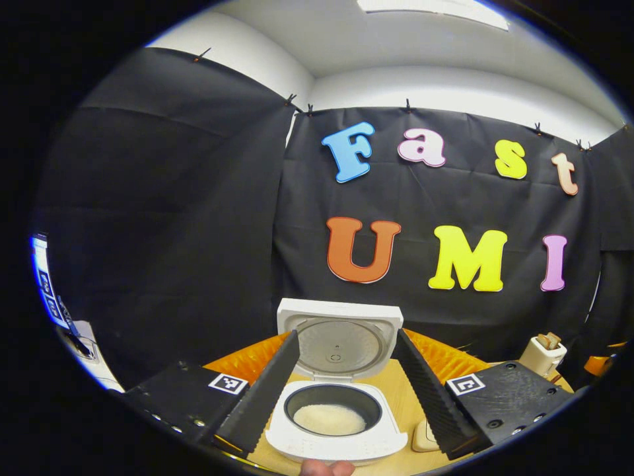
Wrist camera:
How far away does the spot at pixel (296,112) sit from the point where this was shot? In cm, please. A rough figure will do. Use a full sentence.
The spot at pixel (296,112) lies at roughly 102 cm from the camera.
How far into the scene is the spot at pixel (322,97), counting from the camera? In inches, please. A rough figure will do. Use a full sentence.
The spot at pixel (322,97) is at a depth of 51 in.
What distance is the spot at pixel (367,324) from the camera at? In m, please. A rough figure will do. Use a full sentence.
From the lens, the spot at pixel (367,324) is about 0.32 m away.
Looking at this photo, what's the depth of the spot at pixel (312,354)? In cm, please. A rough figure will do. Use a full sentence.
The distance from the camera to the spot at pixel (312,354) is 36 cm.
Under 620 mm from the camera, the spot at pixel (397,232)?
Nope
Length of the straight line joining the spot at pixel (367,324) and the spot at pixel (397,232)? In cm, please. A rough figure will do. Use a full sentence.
The actual distance between the spot at pixel (367,324) and the spot at pixel (397,232) is close to 56 cm.
